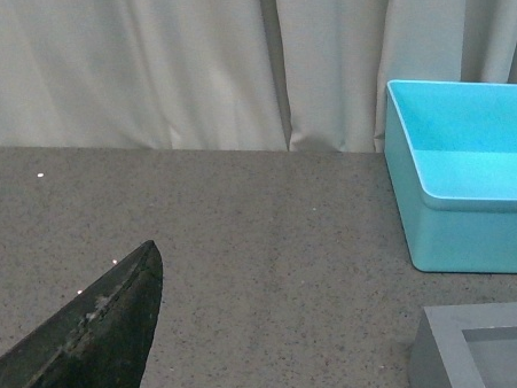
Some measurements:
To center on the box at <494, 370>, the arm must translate right.
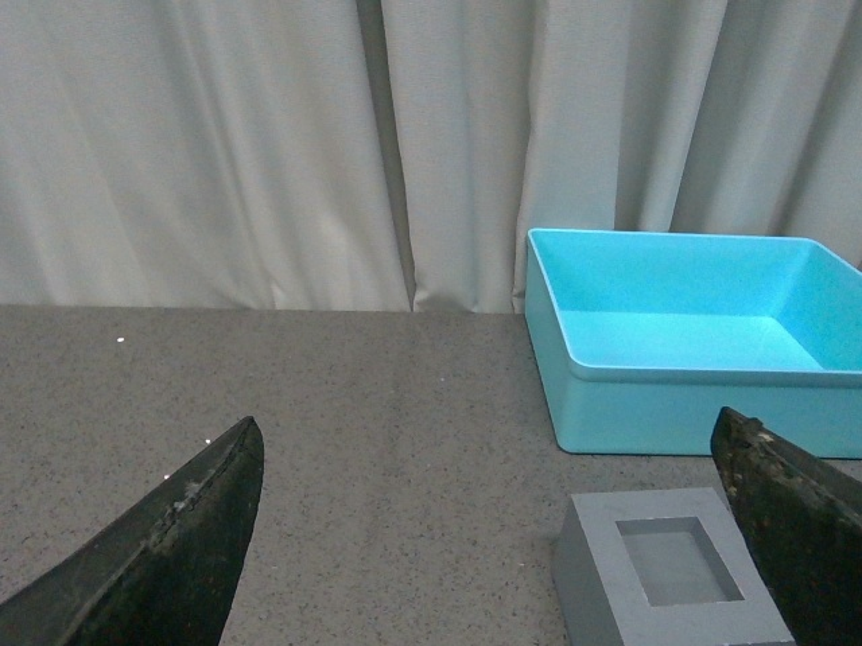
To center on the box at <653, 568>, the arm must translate right.
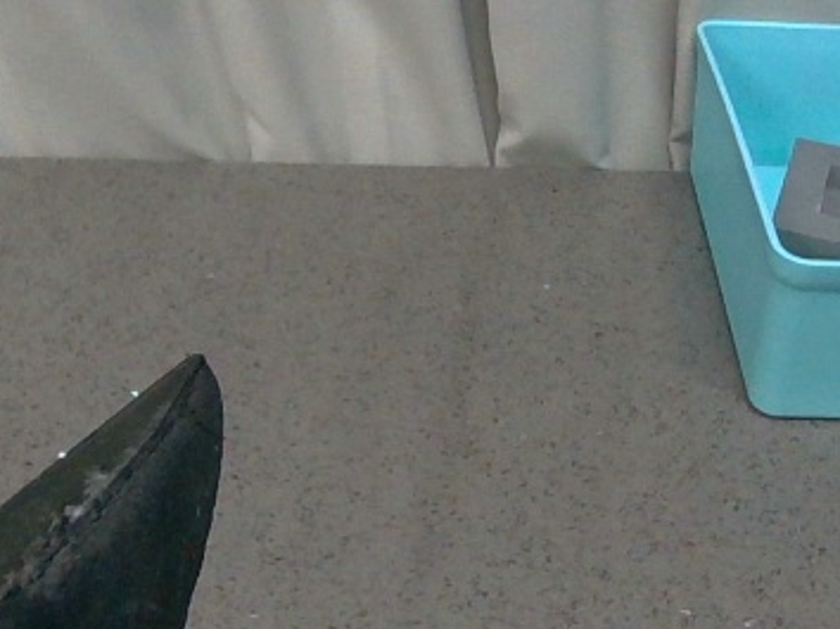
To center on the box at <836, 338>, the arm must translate right.
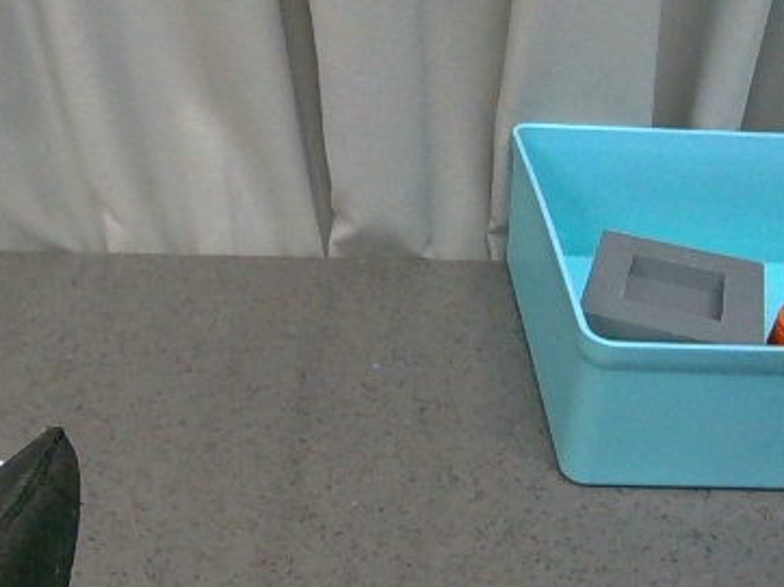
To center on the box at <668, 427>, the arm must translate right.
